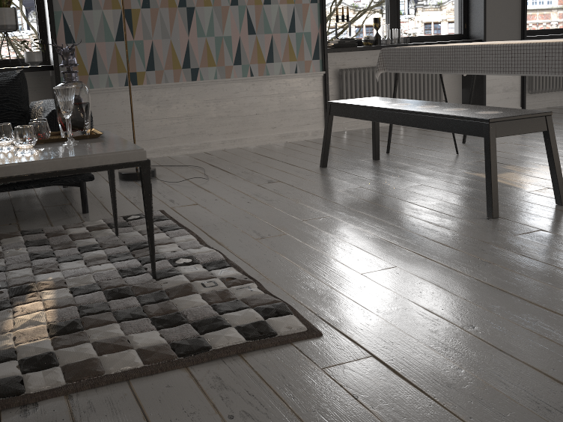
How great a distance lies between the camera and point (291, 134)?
583 cm

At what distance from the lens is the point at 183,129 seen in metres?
5.41

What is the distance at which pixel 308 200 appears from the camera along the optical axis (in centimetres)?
365

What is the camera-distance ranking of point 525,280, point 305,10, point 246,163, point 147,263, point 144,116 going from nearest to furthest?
point 525,280 < point 147,263 < point 246,163 < point 144,116 < point 305,10

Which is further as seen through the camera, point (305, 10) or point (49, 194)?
point (305, 10)

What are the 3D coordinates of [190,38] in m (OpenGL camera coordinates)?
(-0.74, 1.41, -5.29)

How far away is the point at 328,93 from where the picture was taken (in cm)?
589

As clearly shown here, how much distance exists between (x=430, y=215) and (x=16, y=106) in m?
2.45

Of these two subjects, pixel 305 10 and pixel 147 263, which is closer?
pixel 147 263

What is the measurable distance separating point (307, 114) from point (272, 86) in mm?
430

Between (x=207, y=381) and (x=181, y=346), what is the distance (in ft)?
0.62

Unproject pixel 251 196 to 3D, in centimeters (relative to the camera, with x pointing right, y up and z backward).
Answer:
(-17, 9, -380)

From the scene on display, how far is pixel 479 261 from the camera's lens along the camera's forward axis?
101 inches

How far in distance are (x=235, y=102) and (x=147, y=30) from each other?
95 centimetres

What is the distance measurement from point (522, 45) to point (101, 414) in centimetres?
295

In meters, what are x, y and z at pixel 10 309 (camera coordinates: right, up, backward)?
(-0.91, -0.33, -2.22)

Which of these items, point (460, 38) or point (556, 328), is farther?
point (460, 38)

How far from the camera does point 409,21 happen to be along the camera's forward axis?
42193mm

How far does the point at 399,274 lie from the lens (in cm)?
245

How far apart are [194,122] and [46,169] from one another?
3.29 m

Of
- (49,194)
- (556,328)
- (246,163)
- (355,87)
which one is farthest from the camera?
(355,87)

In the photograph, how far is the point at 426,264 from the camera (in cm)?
256

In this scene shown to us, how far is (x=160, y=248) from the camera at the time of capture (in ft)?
9.25
